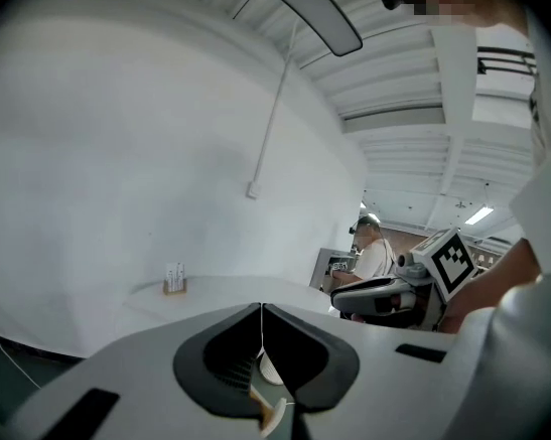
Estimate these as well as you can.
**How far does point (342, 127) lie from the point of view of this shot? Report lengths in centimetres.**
Estimated at 161.9 cm.

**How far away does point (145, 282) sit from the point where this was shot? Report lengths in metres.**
Maybe 0.590 m.

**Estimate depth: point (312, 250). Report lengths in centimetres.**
I'd say 151.8 cm.

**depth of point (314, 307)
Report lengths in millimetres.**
About 829 mm from the camera.

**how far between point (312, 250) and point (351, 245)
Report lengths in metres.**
It comes to 1.055 m.

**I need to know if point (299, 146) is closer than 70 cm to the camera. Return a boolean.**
False

